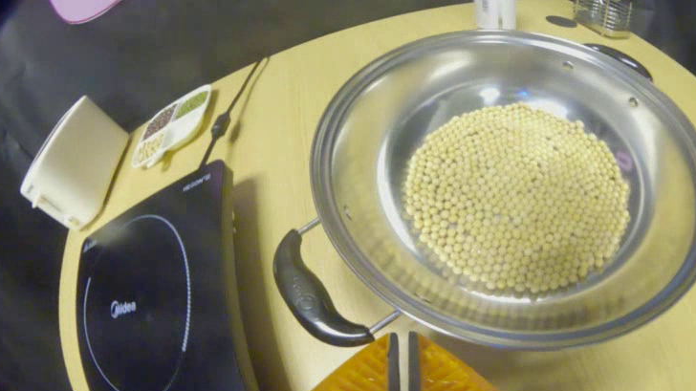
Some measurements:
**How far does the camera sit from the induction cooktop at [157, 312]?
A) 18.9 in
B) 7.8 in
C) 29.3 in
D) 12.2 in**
B)

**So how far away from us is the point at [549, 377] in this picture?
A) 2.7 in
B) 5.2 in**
B)

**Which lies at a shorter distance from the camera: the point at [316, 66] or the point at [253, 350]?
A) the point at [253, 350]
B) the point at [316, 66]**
A)

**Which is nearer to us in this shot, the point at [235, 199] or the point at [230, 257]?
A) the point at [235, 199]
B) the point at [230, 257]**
B)

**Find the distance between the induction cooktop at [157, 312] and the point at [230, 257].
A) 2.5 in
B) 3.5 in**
B)

